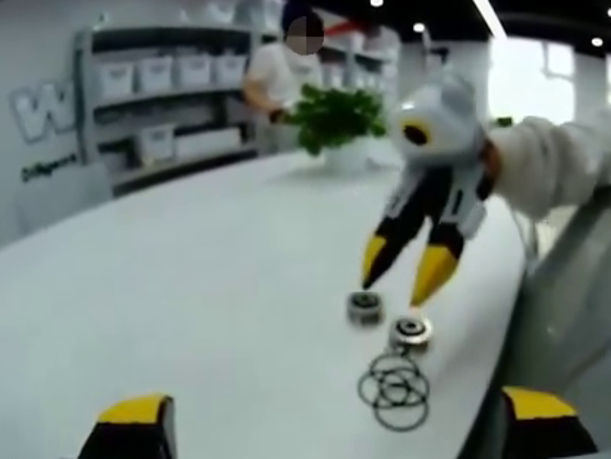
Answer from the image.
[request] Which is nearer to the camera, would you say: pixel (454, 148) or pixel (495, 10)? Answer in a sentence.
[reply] Pixel (454, 148) is closer to the camera.
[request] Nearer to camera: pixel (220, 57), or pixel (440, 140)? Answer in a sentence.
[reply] Pixel (440, 140) is closer to the camera.
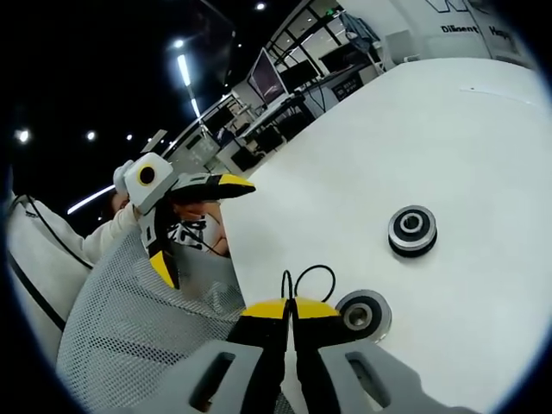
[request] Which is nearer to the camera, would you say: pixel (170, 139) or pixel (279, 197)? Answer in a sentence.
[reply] Pixel (279, 197) is closer to the camera.
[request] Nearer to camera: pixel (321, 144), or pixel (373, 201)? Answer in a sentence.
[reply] Pixel (373, 201) is closer to the camera.
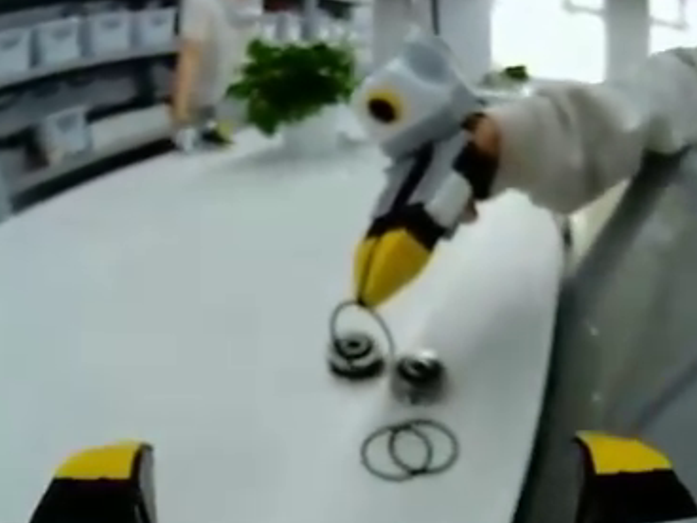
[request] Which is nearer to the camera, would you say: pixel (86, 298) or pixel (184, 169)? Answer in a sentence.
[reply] Pixel (86, 298) is closer to the camera.
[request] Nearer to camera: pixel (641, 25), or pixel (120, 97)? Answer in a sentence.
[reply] Pixel (120, 97) is closer to the camera.
